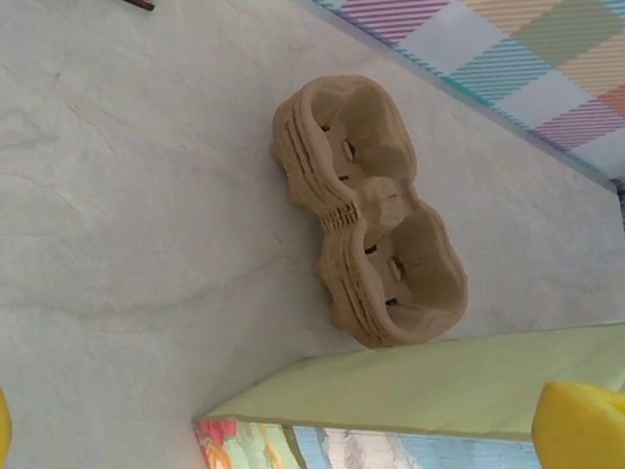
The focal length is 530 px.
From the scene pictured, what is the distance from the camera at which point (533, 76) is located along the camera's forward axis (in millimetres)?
665

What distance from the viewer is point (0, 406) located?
87 millimetres

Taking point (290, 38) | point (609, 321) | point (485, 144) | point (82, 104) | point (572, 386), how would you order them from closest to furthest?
point (572, 386), point (82, 104), point (290, 38), point (485, 144), point (609, 321)

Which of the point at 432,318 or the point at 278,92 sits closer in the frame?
the point at 432,318

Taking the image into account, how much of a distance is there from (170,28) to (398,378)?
33.1cm

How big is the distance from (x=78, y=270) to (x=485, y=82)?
553mm

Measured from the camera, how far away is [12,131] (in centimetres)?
32.9

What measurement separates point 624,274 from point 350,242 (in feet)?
1.896

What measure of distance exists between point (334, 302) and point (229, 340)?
0.281ft

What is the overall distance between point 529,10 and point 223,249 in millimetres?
427

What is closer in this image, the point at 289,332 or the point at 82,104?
the point at 82,104

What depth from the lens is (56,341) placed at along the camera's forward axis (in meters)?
0.316

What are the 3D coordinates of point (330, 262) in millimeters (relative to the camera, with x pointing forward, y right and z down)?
(399, 13, 21)

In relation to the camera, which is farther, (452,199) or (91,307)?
(452,199)

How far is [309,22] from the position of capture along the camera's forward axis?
53.0 centimetres

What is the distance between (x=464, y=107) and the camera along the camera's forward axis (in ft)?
2.150

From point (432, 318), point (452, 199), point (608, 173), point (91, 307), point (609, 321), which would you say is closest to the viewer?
point (91, 307)

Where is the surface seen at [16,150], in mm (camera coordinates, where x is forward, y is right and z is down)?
(328, -196, -55)

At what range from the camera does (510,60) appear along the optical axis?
2.105 feet

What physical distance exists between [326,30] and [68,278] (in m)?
0.366

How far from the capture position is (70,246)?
33.4cm

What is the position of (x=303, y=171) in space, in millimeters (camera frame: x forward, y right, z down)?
(393, -7, -47)

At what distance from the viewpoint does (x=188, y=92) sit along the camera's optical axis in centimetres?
42.1
